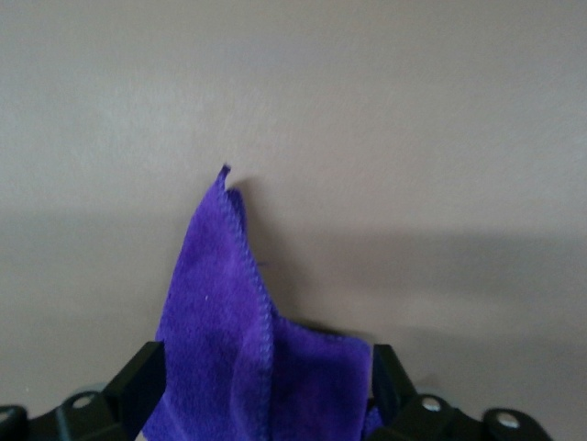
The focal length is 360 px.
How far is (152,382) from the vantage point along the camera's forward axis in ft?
0.448

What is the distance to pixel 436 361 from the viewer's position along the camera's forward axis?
18.5cm

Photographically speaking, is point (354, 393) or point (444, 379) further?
point (444, 379)

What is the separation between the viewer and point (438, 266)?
0.593 feet

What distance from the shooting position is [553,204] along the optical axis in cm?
17.3

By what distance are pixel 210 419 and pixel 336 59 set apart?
184 millimetres

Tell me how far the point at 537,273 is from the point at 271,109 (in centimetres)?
15.8

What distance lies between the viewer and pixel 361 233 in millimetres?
183

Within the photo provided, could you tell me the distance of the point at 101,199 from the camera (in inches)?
7.66

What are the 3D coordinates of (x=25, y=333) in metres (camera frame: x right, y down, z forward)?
(-0.159, 0.066, 0.206)

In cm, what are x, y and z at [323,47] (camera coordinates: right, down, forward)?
(1.4, -8.7, 17.6)

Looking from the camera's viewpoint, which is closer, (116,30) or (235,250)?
(235,250)

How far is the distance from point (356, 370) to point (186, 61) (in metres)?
0.176

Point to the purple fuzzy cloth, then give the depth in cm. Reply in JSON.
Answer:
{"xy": [244, 340], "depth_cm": 15.8}

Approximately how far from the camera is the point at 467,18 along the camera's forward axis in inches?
6.65

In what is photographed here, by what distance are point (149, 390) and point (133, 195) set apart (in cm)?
10.3

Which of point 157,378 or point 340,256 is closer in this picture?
point 157,378

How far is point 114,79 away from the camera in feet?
0.616
